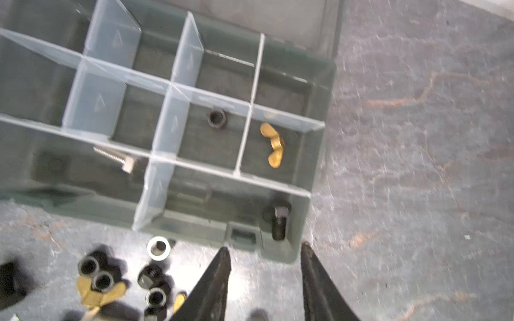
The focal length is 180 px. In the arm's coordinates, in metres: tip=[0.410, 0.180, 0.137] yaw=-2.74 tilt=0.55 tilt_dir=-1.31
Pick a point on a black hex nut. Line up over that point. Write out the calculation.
Black hex nut: pixel (216, 118)
Where the gripper would land: (255, 211)
Gap right in the picture ≈ -0.047 m
Gap up in the picture ≈ 0.100 m
Picture right, in the arm's axes = (cos(yaw), sin(yaw)) = (cos(-2.74), sin(-2.74)) = (-0.920, -0.391)
Picture up, in the arm's axes = (-sin(yaw), cos(yaw)) = (0.391, -0.920)
Move = gap right · picture right + gap up · picture up = -0.047 · (-0.920, -0.391) + 0.100 · (0.391, -0.920) = (0.082, -0.074) m
Goal = tip + move = (0.410, 0.180) + (0.082, -0.074) = (0.492, 0.106) m
Length of the move = √(0.082² + (-0.074)²) = 0.110 m
Lined up to begin with (within 0.02 m)? 0.110 ≥ 0.02, so no
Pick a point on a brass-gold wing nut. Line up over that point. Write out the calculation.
Brass-gold wing nut: pixel (277, 143)
Where the gripper would land: (255, 211)
Gap right in the picture ≈ 0.023 m
Gap up in the picture ≈ 0.073 m
Picture right, in the arm's axes = (cos(yaw), sin(yaw)) = (cos(-2.74), sin(-2.74)) = (-0.920, -0.391)
Picture up, in the arm's axes = (-sin(yaw), cos(yaw)) = (0.391, -0.920)
Move = gap right · picture right + gap up · picture up = 0.023 · (-0.920, -0.391) + 0.073 · (0.391, -0.920) = (0.007, -0.076) m
Goal = tip + move = (0.410, 0.180) + (0.007, -0.076) = (0.417, 0.104) m
Length of the move = √(0.007² + (-0.076)²) = 0.076 m
Lined up to begin with (within 0.02 m)? 0.076 ≥ 0.02, so no
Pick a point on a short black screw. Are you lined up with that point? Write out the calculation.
Short black screw: pixel (279, 222)
Where the gripper would land: (255, 211)
Gap right in the picture ≈ 0.026 m
Gap up in the picture ≈ -0.008 m
Picture right, in the arm's axes = (cos(yaw), sin(yaw)) = (cos(-2.74), sin(-2.74)) = (-0.920, -0.391)
Picture up, in the arm's axes = (-sin(yaw), cos(yaw)) = (0.391, -0.920)
Move = gap right · picture right + gap up · picture up = 0.026 · (-0.920, -0.391) + (-0.008) · (0.391, -0.920) = (-0.027, -0.003) m
Goal = tip + move = (0.410, 0.180) + (-0.027, -0.003) = (0.383, 0.177) m
Length of the move = √((-0.027)² + (-0.003)²) = 0.027 m
Lined up (within 0.02 m)? 0.027 ≥ 0.02, so no
